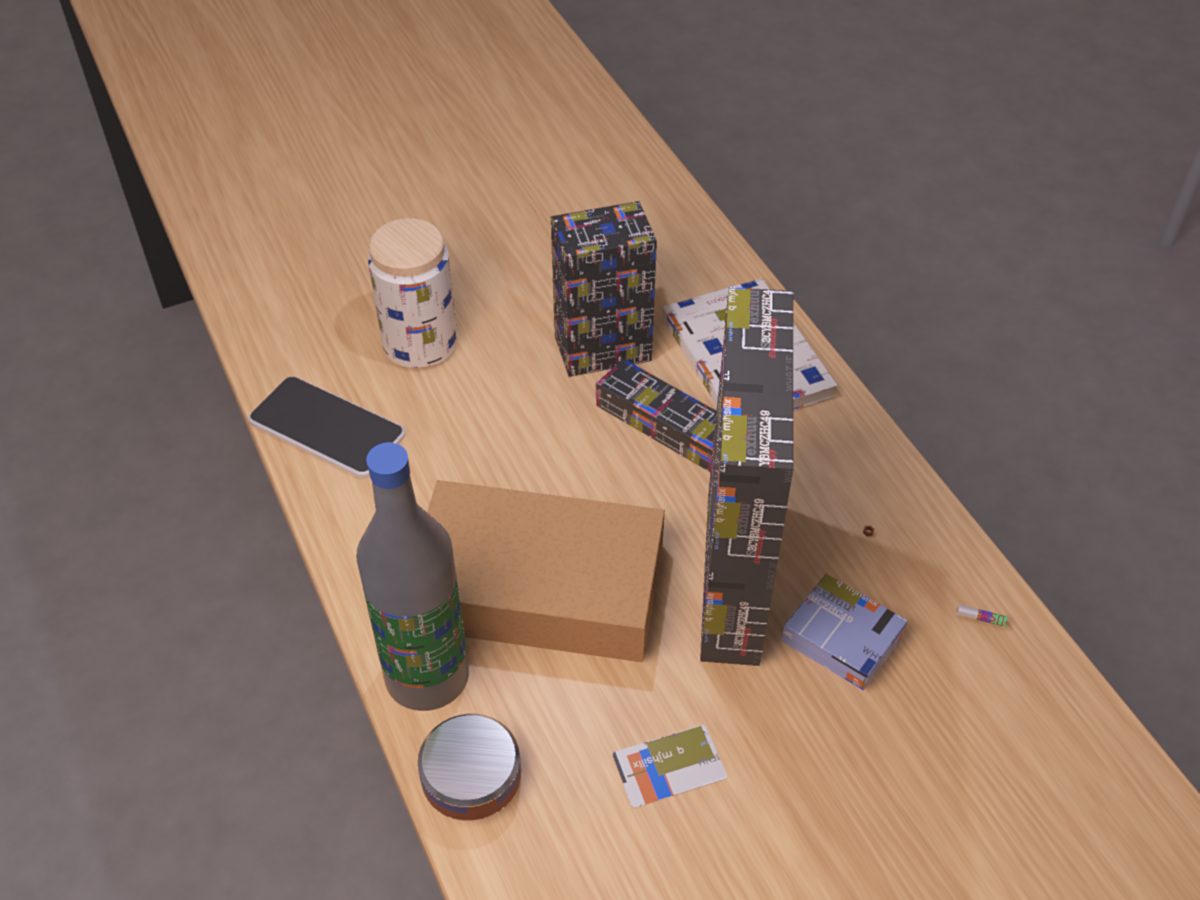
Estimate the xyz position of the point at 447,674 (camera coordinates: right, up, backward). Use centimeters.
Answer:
(-13.0, -19.2, -117.6)

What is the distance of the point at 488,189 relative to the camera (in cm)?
166.5

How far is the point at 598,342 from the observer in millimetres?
1435

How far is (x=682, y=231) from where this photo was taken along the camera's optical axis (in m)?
1.616

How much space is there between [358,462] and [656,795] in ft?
1.506

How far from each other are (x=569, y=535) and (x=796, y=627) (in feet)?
0.725

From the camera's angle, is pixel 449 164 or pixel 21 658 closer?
pixel 449 164

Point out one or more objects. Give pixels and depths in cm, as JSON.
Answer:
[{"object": "phone", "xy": [324, 424], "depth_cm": 141.0}, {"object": "box", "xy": [748, 474], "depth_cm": 103.0}]

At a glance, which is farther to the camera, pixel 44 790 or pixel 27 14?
pixel 27 14

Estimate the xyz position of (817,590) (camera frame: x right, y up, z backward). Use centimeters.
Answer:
(19.9, -12.8, -125.6)

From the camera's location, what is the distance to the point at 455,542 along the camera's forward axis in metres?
1.253

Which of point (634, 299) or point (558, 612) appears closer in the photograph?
point (558, 612)

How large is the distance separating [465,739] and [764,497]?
1.082ft

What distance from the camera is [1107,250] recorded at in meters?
2.689

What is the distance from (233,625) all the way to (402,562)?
3.835 ft

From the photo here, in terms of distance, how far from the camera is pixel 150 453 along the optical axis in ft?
7.717

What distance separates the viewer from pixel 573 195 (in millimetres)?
1658

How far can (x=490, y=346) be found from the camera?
4.901ft
